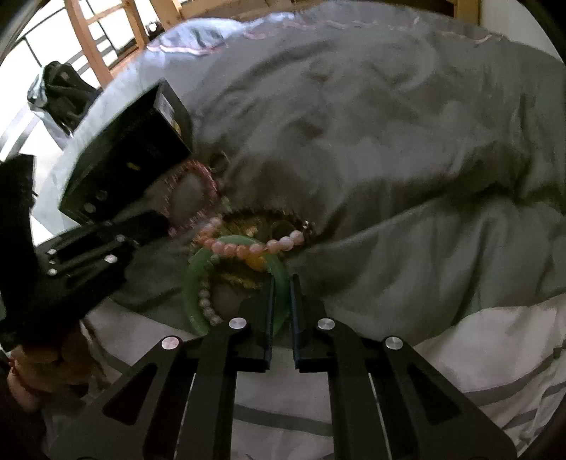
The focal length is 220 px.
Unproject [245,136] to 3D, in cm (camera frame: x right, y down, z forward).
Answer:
(-3.3, -8.1, 17.8)

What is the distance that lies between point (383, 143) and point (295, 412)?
181 mm

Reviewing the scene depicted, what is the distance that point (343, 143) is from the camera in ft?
0.484

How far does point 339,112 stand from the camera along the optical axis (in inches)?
6.20

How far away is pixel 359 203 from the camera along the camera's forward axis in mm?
131

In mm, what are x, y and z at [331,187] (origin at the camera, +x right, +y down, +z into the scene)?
(32, -28, 140)

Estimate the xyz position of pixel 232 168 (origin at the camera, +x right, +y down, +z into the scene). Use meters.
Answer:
(-0.041, -0.050, 0.171)

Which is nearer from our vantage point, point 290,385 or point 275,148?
point 290,385

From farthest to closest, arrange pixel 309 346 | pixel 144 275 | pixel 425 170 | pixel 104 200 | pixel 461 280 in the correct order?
pixel 104 200
pixel 144 275
pixel 425 170
pixel 461 280
pixel 309 346

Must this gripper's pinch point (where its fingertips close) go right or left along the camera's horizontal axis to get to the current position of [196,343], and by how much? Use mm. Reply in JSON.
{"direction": "left", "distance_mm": 32}

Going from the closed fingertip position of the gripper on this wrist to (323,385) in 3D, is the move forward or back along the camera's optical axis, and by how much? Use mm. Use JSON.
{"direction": "back", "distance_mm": 33}

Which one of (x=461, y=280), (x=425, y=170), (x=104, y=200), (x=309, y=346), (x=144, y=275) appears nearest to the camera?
(x=309, y=346)

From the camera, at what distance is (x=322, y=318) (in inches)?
3.10

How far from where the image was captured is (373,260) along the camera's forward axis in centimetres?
11.6

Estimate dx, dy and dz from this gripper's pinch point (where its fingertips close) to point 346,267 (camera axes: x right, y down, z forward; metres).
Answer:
(0.036, -0.014, -0.006)

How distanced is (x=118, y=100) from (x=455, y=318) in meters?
0.613

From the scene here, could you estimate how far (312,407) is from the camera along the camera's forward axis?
8.9cm

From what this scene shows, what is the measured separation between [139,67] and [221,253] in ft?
1.785

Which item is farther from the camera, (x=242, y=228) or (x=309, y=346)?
(x=242, y=228)

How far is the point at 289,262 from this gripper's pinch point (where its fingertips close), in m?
0.019

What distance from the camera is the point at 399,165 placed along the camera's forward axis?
12.5cm

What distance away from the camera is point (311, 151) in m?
0.153

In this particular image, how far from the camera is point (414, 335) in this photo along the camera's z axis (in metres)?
0.089

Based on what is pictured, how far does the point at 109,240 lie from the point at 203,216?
0.080m

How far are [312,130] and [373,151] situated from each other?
5.2 cm

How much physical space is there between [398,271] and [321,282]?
47mm
